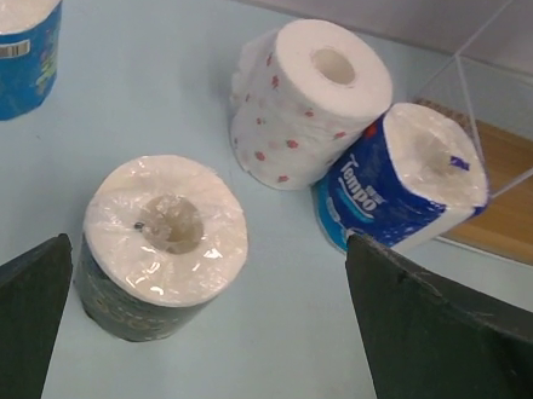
More than 0.19 m wide: is that true of the blue roll at pixel (408,181)?
A. No
B. Yes
Answer:
A
Tell me how far into the scene the blue roll at pixel (408,181) sits, measured from the camera.
A. 0.21 m
B. 0.60 m
C. 0.36 m
Answer:
C
